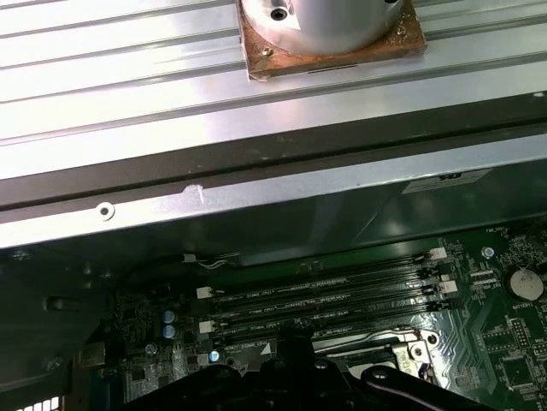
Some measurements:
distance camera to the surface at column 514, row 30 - 29.6 cm
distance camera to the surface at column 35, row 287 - 13.3 cm
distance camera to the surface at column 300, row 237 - 18.6 cm
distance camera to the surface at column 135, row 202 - 8.7 cm
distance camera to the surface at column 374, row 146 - 8.8 cm
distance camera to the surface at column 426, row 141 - 8.9 cm
